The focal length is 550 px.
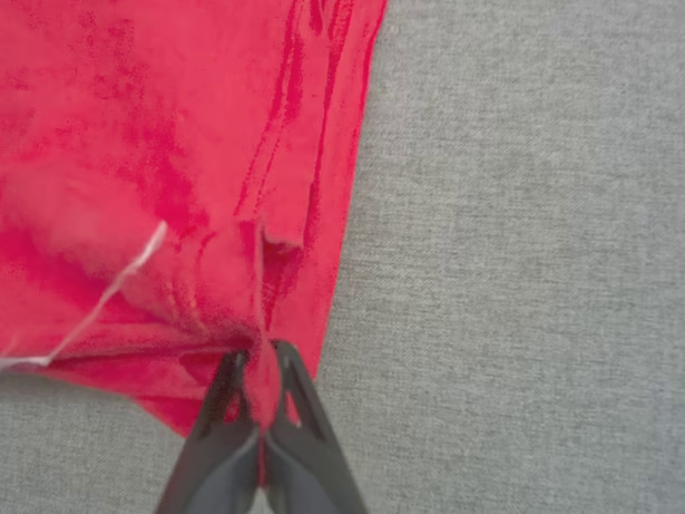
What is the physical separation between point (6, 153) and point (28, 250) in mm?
38

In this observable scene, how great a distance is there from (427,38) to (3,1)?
153mm

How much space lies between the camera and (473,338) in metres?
0.17

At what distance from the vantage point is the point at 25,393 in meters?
0.16

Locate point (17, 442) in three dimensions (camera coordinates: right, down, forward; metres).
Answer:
(-0.104, 0.059, 0.157)

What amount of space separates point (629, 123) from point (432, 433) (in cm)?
11.2

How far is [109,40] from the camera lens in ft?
0.60

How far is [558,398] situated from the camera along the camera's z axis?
0.17 meters

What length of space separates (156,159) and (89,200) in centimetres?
2.5

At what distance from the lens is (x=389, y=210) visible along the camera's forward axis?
17.7 centimetres

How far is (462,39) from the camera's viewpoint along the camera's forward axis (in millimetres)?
194

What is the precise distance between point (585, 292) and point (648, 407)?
0.04 metres

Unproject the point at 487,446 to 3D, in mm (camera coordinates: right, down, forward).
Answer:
(41, 54, 162)

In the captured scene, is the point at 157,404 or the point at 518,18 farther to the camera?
the point at 518,18

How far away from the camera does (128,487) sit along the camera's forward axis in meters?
0.16

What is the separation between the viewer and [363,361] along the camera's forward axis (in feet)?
0.54

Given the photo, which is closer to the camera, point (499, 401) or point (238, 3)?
point (499, 401)

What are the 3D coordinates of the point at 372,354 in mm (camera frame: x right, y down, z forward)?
(9, 29, 166)

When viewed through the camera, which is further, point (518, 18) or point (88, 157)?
point (518, 18)

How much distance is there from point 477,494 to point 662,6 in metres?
0.17

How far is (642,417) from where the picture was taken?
16.5 cm
